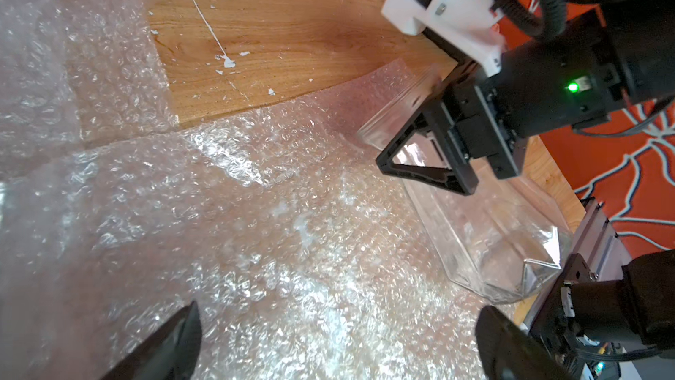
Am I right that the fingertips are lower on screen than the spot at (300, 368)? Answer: No.
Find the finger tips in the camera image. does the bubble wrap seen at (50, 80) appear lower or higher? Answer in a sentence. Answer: The bubble wrap seen at (50, 80) is higher in the camera image.
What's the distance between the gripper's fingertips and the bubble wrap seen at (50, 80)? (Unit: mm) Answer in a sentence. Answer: Measured from the fingertips, the bubble wrap seen at (50, 80) is 220 mm away.
